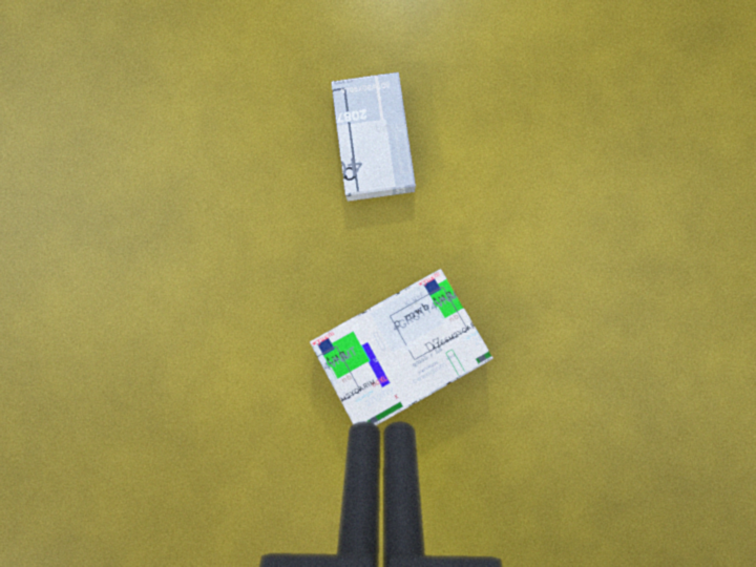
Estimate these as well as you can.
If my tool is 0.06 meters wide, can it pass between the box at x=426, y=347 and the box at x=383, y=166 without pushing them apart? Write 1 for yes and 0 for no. 0
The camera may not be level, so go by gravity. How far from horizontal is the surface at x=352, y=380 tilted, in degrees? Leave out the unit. 0
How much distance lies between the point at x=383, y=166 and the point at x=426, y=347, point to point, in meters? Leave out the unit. 0.08
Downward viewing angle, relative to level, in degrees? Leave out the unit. 82
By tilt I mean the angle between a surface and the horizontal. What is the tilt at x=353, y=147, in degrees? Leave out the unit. 0
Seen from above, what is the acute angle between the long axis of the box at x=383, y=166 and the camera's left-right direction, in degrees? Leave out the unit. 83
